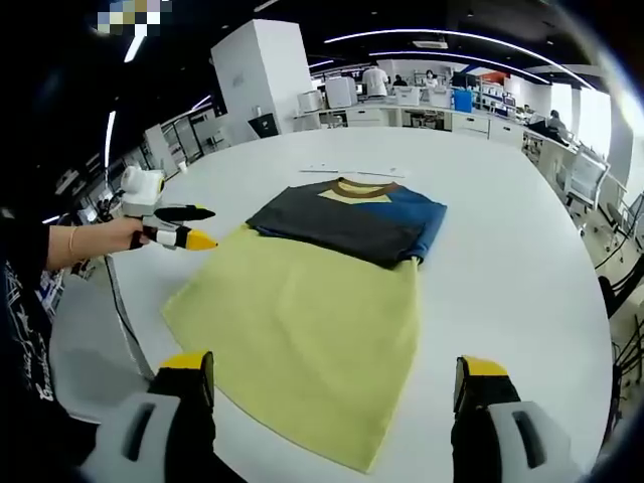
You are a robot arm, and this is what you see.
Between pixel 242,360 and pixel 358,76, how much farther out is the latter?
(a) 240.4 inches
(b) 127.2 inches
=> (b) 127.2 inches
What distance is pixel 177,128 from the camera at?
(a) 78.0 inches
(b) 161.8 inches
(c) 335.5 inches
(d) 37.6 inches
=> (b) 161.8 inches
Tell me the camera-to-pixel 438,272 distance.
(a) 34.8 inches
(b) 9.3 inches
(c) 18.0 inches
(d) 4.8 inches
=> (b) 9.3 inches
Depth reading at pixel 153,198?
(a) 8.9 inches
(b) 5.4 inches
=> (a) 8.9 inches
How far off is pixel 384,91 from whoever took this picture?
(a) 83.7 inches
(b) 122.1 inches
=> (b) 122.1 inches
